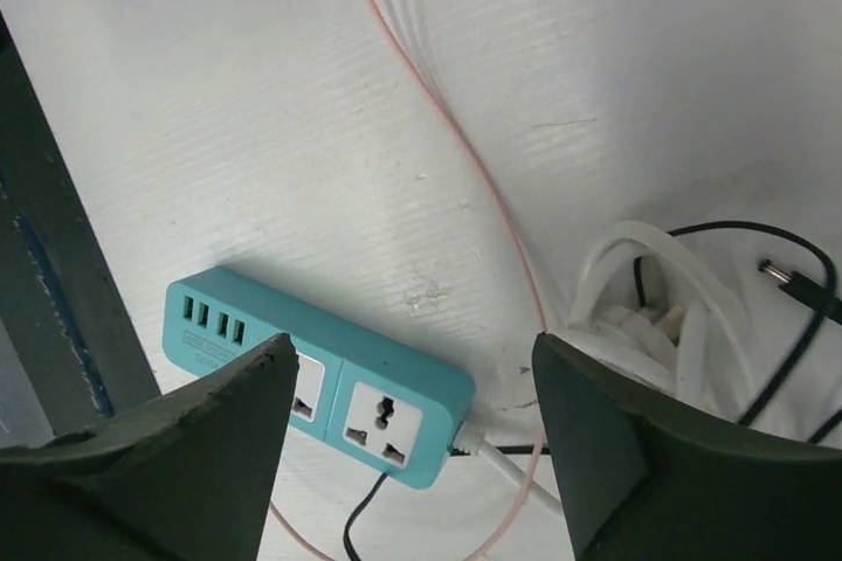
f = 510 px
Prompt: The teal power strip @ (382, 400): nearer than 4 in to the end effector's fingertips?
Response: yes

